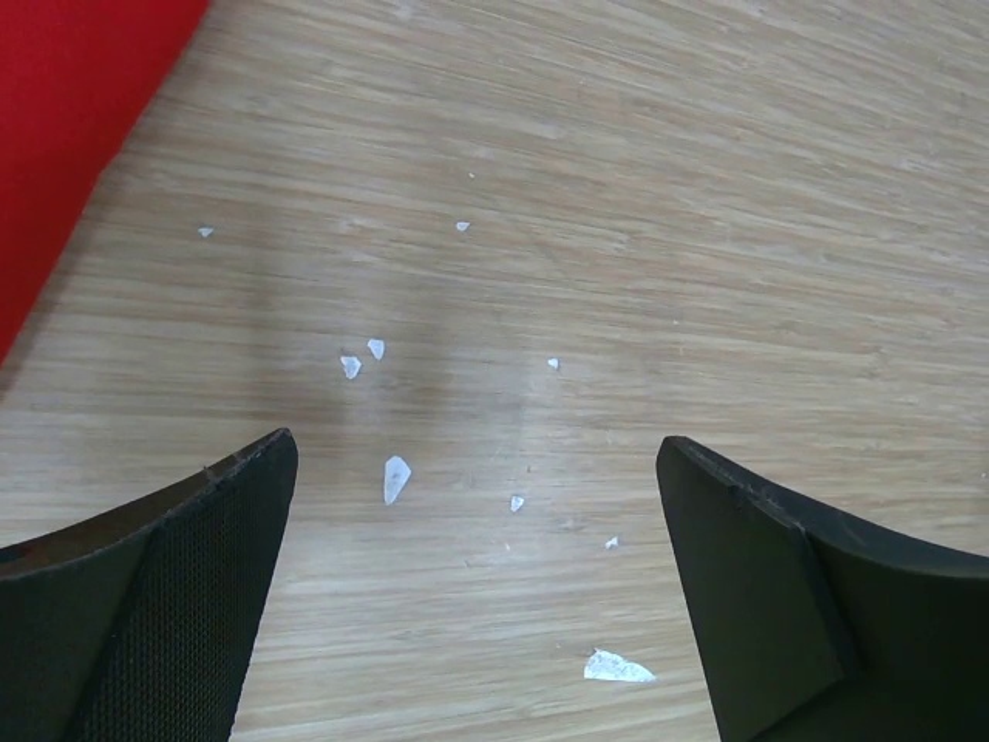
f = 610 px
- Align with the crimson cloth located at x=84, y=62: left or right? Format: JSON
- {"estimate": "left"}
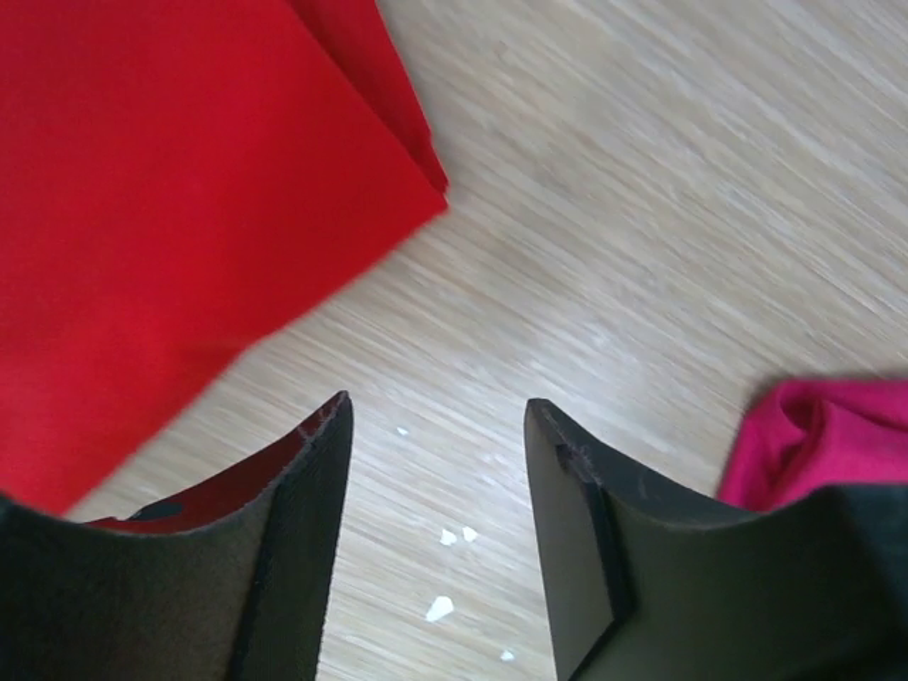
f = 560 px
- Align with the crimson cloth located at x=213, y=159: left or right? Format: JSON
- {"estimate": "left"}
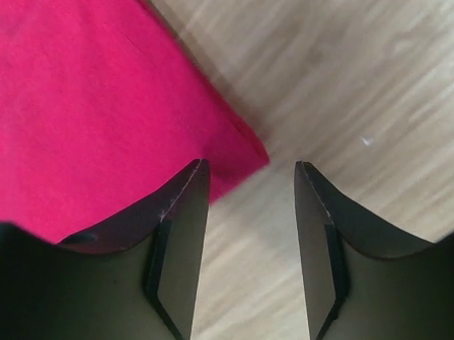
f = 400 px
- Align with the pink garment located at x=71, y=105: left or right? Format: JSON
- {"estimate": "left"}
